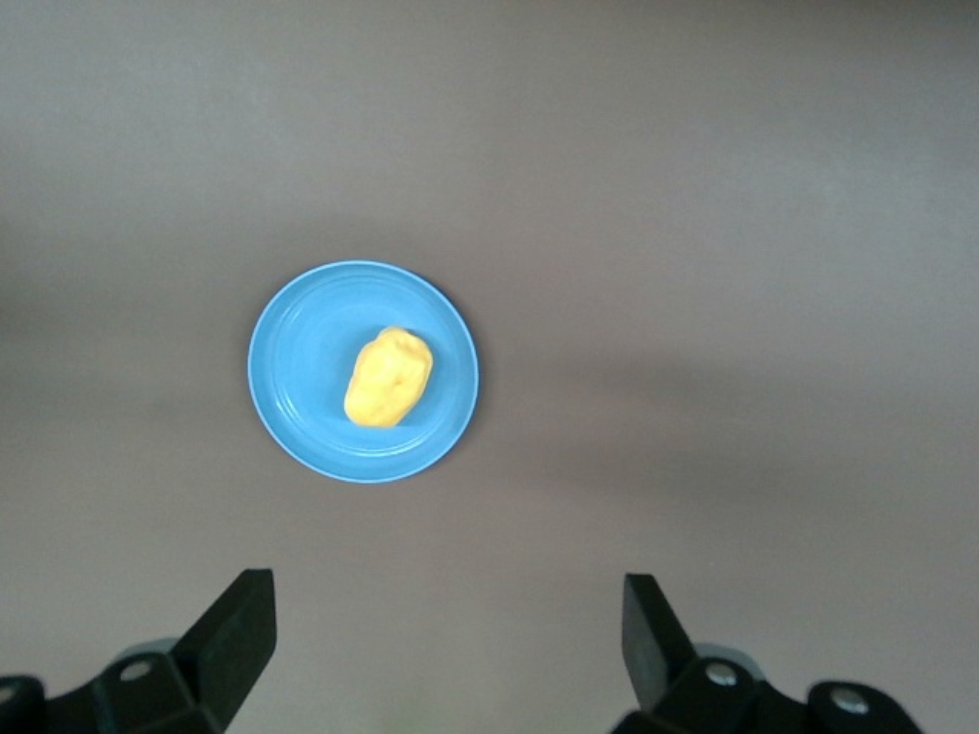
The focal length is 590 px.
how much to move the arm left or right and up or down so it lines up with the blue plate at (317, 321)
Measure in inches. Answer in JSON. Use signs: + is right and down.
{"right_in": -5.5, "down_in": -2.4}
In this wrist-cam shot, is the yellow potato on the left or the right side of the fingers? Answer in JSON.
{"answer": "left"}
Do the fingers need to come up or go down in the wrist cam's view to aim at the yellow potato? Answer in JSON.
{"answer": "up"}
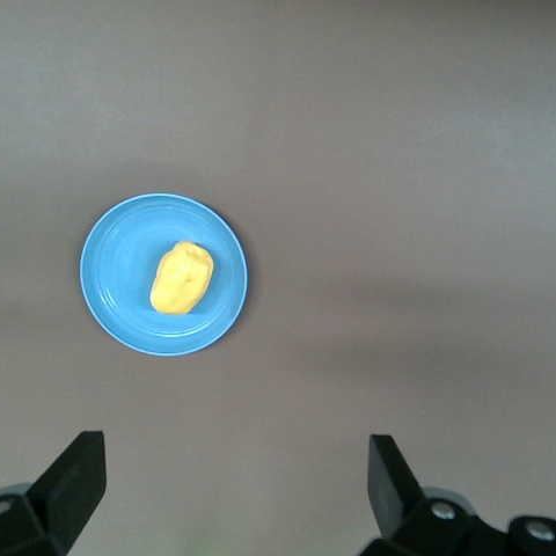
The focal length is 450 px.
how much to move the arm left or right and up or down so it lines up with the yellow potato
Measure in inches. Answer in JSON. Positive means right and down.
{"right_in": -3.1, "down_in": -1.4}
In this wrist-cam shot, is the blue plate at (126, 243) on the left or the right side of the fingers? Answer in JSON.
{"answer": "left"}
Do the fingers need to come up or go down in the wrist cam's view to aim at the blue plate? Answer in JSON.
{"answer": "up"}
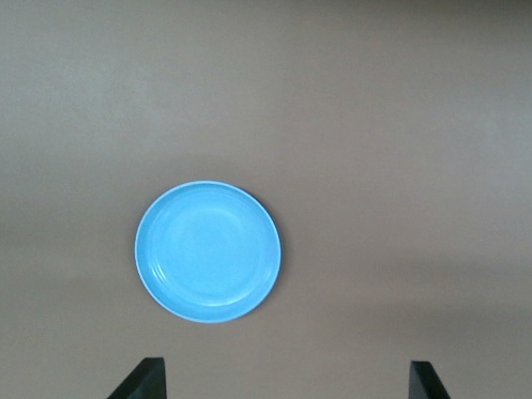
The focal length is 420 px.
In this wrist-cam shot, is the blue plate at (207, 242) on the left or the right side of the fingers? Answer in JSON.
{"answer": "left"}
